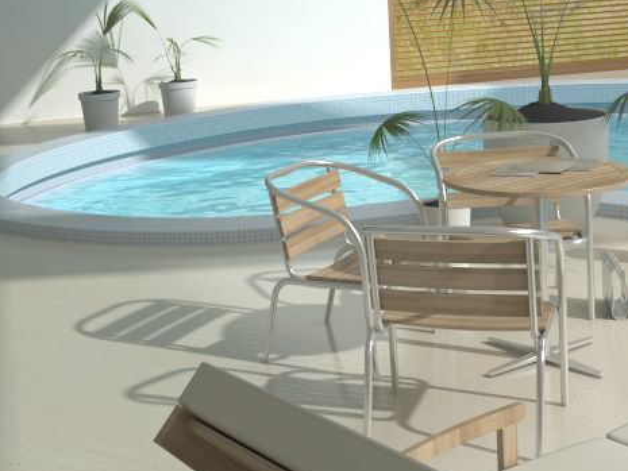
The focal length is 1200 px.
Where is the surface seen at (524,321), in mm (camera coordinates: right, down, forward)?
(675, 274, 3941)

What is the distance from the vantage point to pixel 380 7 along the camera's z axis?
13.1m

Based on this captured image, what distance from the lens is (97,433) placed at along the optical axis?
413 cm

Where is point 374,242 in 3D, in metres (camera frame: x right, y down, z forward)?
(0.19, 0.02, 3.84)

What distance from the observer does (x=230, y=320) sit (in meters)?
5.32

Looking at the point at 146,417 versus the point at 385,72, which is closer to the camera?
the point at 146,417

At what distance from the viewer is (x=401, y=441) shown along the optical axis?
3958 millimetres

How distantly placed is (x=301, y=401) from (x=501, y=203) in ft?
5.03

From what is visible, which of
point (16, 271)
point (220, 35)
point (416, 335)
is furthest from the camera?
point (220, 35)

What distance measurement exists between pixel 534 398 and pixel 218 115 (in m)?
7.78

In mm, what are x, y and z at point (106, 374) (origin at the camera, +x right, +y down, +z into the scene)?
(-816, 544, 4704)

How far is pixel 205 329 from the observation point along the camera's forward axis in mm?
5201

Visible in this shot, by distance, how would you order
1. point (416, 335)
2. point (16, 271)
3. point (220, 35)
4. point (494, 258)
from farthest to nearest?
point (220, 35)
point (16, 271)
point (416, 335)
point (494, 258)

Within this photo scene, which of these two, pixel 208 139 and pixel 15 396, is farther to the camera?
pixel 208 139

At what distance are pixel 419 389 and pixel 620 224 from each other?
272 cm

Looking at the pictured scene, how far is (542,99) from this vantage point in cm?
643

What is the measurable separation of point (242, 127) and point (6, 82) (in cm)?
255

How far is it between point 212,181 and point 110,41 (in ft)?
10.3

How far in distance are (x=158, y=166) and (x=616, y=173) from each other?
273 inches

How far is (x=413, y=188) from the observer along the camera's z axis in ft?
30.5

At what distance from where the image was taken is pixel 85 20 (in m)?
12.3

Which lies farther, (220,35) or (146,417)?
(220,35)

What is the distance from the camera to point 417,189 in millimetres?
9240
